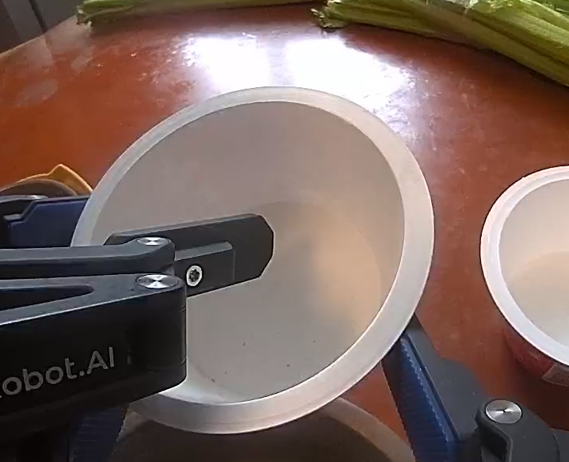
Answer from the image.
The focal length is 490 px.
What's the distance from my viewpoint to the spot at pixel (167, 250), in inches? 4.0 inches
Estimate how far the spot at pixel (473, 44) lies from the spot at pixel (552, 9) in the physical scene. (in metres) 0.081 metres
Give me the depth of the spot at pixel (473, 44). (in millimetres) 380 millimetres
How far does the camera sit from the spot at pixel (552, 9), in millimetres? 318 millimetres
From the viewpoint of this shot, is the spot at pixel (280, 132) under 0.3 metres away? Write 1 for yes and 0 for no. 1
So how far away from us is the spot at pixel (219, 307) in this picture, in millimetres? 168 millimetres
